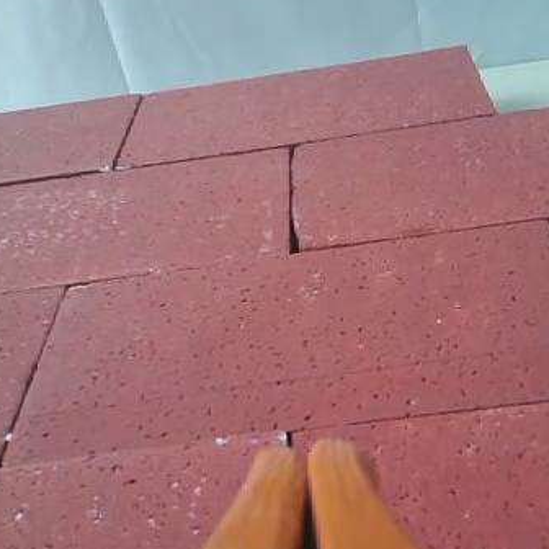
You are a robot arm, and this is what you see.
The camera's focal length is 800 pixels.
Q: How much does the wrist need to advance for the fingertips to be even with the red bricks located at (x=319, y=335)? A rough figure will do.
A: Approximately 0.21 meters
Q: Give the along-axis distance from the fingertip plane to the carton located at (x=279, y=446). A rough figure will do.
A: I can't spot any carton.
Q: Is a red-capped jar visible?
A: No
